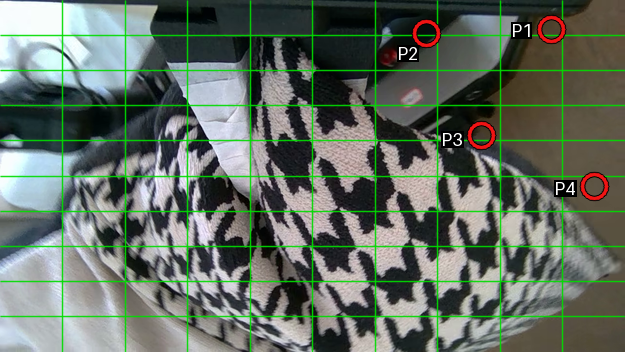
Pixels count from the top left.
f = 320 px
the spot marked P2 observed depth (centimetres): 49.0
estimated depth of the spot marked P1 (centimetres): 58.2
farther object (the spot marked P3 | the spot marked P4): spot marked P3
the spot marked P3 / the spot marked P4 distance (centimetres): 20.4
